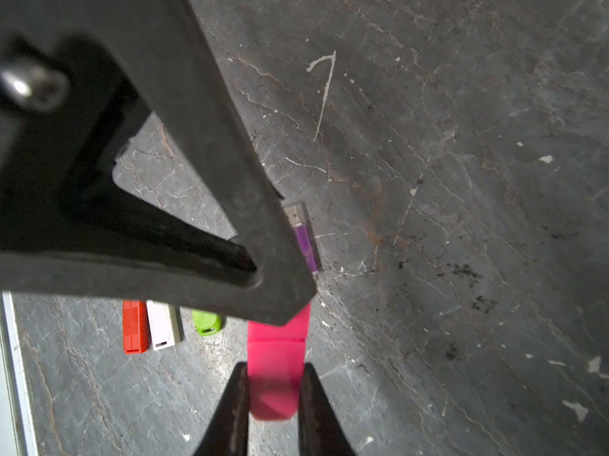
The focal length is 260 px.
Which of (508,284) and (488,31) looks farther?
(488,31)

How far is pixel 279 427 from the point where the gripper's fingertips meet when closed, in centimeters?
10.4

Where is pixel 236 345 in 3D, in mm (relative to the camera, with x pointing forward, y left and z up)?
(178, 49, -78)

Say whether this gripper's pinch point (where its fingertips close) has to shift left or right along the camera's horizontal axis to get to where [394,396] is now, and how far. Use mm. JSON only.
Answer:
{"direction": "right", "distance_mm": 65}

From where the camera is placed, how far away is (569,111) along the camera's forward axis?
0.183m

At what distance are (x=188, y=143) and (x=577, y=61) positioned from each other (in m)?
0.256

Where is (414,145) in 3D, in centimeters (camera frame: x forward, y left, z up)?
(18.8, -7.5, 5.4)

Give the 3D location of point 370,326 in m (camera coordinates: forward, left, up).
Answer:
(0.173, -0.042, -0.060)

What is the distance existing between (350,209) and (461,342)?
102 mm

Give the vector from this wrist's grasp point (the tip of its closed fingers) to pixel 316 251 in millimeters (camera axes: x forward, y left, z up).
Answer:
(89, -17, 35)

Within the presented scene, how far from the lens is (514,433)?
160mm

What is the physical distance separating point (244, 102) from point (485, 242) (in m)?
0.196

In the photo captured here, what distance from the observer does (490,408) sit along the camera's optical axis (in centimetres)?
16.2

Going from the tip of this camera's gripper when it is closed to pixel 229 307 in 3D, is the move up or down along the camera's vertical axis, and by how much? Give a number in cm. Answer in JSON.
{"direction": "up", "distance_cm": 3.3}

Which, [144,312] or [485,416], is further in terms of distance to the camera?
[144,312]

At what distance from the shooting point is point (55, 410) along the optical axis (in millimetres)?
182

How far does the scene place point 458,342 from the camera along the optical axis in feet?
0.553

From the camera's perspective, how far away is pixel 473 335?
0.553ft

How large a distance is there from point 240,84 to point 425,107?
0.142m

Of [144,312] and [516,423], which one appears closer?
[516,423]

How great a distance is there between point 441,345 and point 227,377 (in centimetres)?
14.2

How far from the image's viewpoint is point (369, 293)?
177mm

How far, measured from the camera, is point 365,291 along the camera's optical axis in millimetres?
177

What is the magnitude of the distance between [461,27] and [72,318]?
0.367 meters

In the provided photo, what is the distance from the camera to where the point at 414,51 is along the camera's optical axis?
19.8 centimetres
